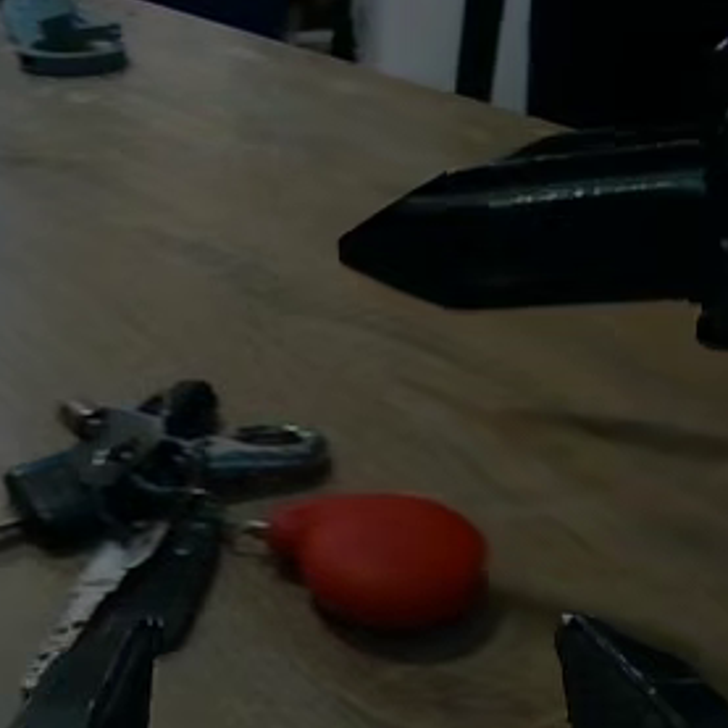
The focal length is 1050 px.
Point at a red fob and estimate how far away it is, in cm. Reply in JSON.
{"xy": [392, 563], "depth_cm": 23.0}
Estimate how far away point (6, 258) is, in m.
0.398
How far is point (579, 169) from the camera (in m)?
0.208
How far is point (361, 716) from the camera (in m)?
0.211
